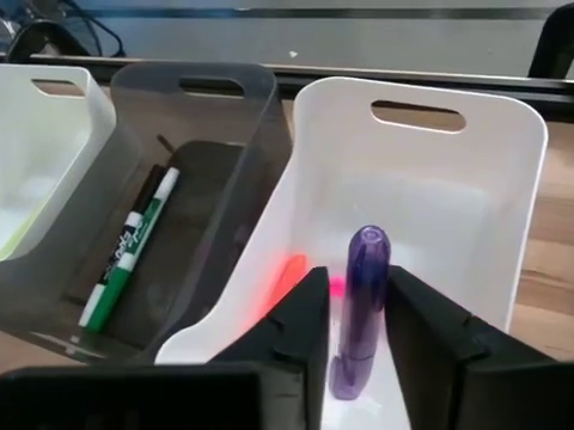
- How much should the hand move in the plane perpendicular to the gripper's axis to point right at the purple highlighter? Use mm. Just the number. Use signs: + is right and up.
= [-1, -29]
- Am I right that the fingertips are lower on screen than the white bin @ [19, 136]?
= yes
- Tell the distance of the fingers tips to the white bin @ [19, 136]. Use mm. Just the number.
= 406
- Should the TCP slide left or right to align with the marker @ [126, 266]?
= left
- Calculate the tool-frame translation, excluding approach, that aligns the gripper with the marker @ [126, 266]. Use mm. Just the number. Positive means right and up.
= [-157, -81]
